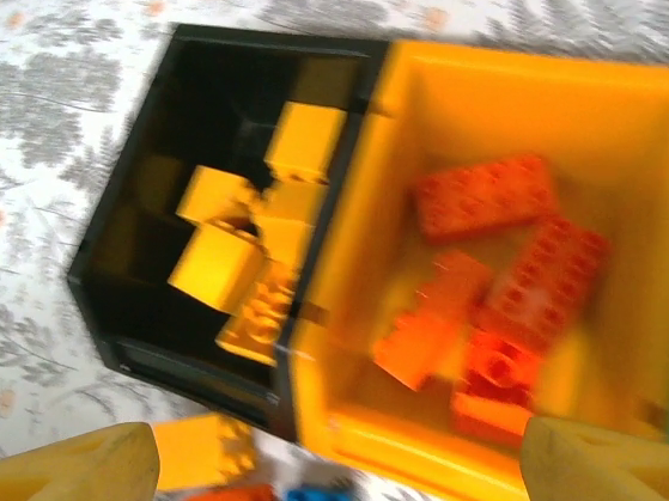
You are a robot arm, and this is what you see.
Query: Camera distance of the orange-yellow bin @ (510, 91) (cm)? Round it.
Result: Approximately 19 cm.
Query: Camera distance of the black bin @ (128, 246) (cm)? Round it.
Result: Approximately 24 cm.
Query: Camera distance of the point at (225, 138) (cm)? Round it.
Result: Approximately 29 cm.
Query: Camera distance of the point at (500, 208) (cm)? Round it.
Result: Approximately 23 cm.
